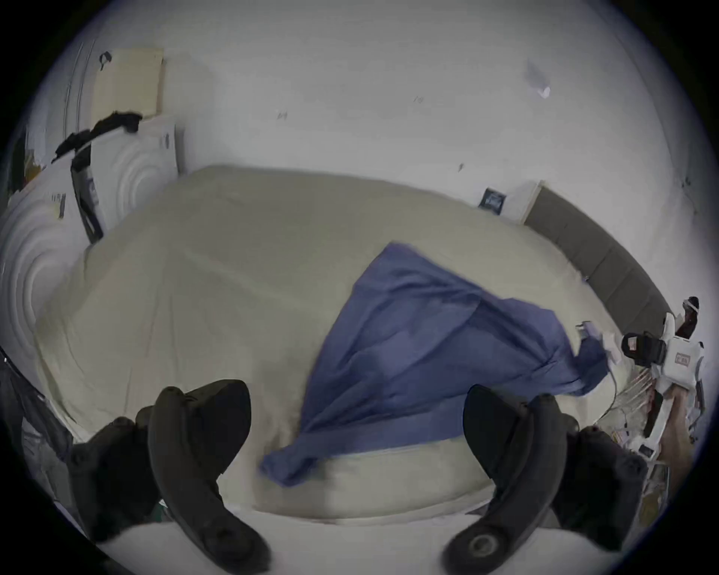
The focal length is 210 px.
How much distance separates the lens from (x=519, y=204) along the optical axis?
1107 millimetres

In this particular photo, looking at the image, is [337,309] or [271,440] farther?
[337,309]

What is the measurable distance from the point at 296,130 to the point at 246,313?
3.268 ft

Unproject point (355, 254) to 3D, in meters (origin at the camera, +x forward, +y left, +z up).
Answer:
(0.430, 0.008, 0.069)

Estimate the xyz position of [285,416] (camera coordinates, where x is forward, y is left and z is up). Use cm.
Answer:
(20.0, 8.2, -14.3)

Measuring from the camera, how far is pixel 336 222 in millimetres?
523

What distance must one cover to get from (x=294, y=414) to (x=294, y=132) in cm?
114.2

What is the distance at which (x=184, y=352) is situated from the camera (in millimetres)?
215

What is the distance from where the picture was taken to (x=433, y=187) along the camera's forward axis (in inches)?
41.85

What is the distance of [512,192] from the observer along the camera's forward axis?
1.051 m

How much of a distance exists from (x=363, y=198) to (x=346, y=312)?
531 millimetres

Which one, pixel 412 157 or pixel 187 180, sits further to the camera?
pixel 412 157

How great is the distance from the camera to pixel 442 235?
1.990ft

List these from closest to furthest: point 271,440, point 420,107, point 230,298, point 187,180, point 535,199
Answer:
point 271,440 < point 230,298 < point 187,180 < point 420,107 < point 535,199

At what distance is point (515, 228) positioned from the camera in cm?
91.5

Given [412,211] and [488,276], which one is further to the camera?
[412,211]

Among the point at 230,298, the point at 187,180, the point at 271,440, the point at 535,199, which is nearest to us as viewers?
the point at 271,440

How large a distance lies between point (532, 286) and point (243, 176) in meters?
1.164

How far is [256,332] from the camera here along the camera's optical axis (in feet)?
0.870

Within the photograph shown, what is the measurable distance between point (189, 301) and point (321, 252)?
0.263 metres

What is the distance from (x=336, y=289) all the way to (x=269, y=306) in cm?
11.2

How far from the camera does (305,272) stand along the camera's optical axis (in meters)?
0.364

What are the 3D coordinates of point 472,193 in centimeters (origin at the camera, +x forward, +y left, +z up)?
(108.3, -67.4, 57.0)
